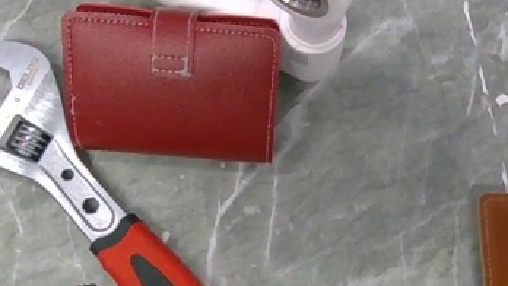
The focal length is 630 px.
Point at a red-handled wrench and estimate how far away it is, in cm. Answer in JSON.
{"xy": [27, 146], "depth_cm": 33.0}
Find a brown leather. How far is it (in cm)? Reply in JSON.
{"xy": [499, 238], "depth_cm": 32.7}
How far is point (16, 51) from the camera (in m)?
0.34
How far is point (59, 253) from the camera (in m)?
0.34
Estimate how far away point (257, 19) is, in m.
0.31
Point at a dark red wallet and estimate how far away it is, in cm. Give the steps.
Location: (168, 69)
Edges: (66, 74), (276, 89)
Size in the image = √((276 − 66)² + (89 − 74)²) = 211 px
Actual size ≈ 10.2 cm
Depth = focal length × actual size / size in the image = 630 × 10.2 / 211 = 30.5 cm
